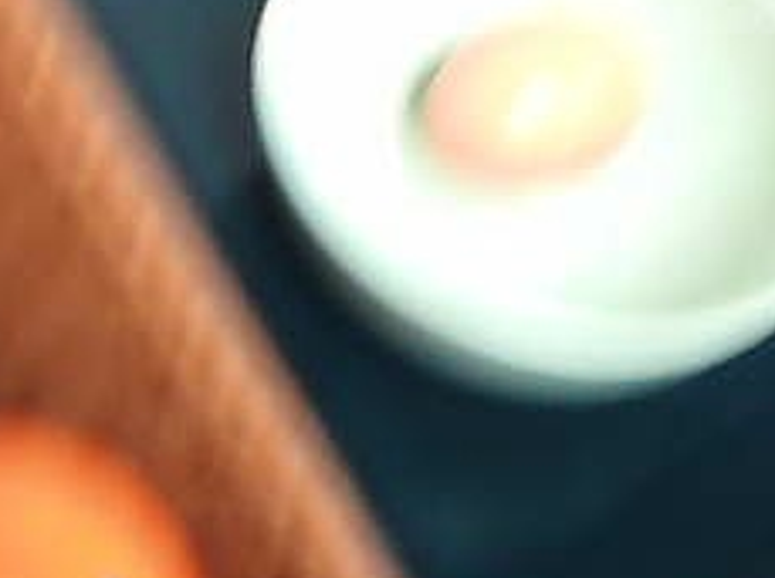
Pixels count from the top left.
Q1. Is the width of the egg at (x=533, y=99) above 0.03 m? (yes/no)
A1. yes

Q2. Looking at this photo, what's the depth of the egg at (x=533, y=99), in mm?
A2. 393 mm

